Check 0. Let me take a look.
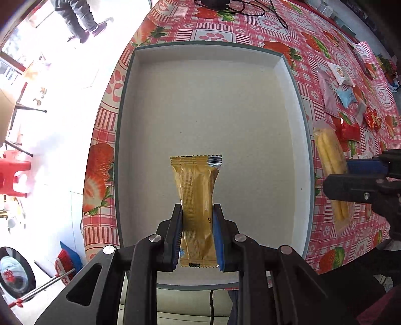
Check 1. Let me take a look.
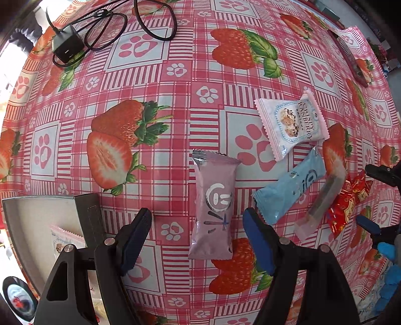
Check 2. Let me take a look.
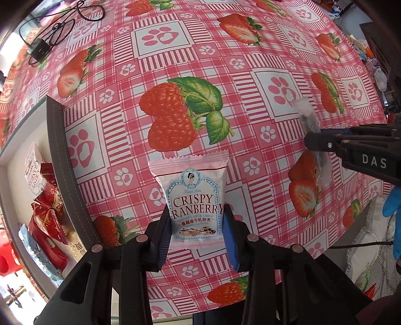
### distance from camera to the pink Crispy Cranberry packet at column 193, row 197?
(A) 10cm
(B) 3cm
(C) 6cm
(A)

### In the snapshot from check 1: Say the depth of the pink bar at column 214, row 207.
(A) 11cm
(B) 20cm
(A)

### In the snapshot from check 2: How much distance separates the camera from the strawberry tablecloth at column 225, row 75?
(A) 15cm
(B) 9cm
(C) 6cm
(A)

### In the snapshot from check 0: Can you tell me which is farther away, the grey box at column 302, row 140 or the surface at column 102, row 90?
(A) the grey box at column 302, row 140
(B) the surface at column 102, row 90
(B)

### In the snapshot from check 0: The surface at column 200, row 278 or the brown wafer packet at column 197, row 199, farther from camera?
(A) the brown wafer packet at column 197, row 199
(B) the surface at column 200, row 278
(B)

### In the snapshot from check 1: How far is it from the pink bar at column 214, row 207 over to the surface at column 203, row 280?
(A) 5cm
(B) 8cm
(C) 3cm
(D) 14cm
(B)

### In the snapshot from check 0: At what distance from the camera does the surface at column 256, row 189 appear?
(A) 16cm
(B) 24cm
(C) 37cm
(A)

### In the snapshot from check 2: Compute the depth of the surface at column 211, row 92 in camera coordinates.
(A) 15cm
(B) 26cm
(A)

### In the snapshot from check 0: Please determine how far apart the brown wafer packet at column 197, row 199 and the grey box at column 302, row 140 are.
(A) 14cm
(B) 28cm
(A)

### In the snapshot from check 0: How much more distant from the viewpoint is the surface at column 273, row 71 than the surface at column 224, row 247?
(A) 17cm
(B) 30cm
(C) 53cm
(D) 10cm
(D)

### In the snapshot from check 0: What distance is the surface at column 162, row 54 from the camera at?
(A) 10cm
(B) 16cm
(B)

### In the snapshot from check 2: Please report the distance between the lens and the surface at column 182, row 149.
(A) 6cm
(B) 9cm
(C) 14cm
(C)

